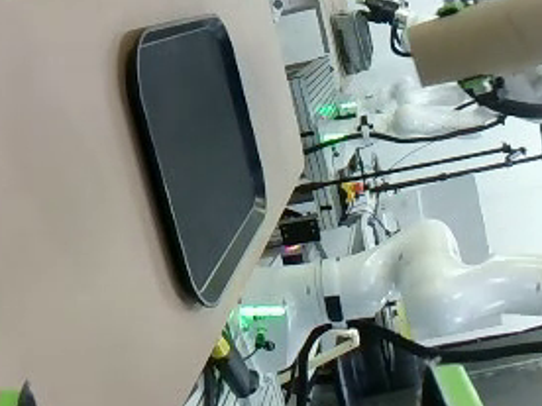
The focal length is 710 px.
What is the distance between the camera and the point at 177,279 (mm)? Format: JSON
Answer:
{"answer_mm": 636}
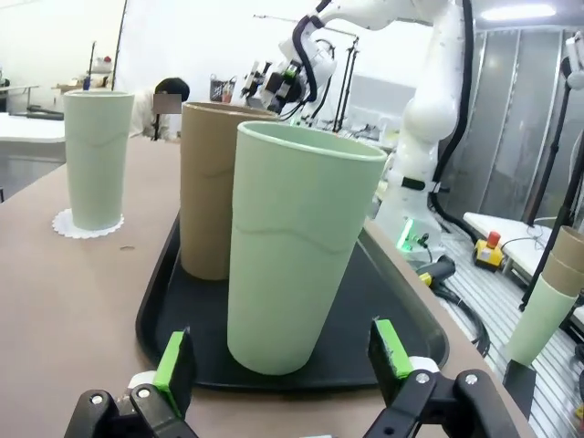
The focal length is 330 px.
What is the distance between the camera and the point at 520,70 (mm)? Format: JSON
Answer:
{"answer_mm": 2328}
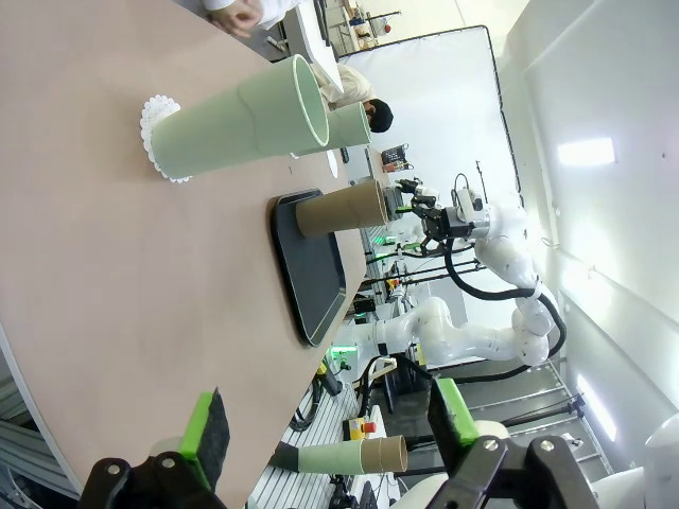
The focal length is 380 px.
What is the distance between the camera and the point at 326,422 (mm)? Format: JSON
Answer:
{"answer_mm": 1072}
